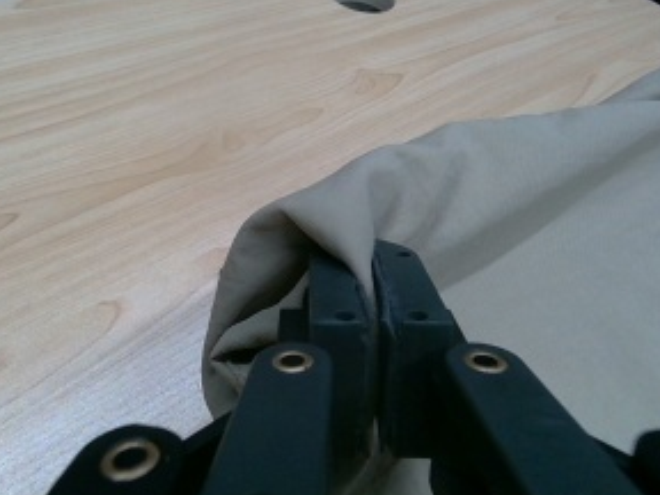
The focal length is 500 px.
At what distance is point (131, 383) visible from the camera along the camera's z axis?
6.80 inches

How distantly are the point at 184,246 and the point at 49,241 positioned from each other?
0.055m

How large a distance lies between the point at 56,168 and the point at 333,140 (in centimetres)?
13.8

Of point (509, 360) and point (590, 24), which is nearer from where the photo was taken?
point (509, 360)

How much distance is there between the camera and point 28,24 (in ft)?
0.944

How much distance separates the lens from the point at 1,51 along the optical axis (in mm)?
269

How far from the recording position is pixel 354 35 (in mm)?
338

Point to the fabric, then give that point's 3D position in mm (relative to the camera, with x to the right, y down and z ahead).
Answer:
(466,175), at (33, -18, 123)

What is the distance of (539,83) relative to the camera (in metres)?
0.339

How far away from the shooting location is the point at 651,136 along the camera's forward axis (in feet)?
0.567

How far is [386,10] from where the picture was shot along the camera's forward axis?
36.7 cm

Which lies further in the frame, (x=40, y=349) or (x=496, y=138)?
(x=40, y=349)

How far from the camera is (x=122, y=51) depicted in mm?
287

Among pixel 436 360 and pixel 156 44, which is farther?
pixel 156 44

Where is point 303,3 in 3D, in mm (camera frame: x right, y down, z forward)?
(-19, -172, 353)

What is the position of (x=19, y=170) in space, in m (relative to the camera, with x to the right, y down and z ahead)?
(-0.142, -0.035, 0.222)

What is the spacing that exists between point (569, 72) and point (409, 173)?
0.987ft

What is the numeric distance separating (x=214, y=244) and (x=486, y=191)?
0.128 meters
